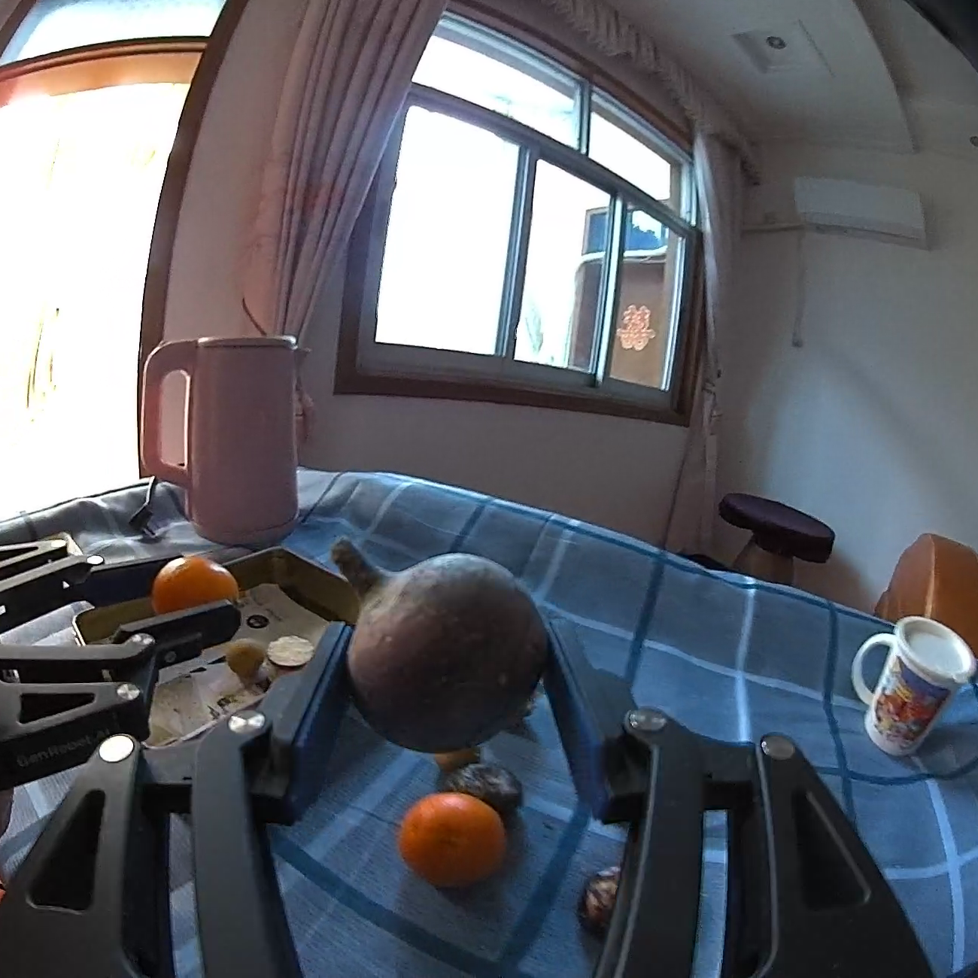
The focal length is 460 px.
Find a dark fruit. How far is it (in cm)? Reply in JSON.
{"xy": [490, 782], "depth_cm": 20.5}
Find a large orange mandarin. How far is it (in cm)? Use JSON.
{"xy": [452, 836], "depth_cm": 15.9}
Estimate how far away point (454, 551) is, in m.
0.480
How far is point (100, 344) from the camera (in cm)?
87.7
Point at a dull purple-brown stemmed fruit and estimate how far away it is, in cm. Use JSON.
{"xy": [448, 646], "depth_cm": 9.0}
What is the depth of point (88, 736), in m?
0.088
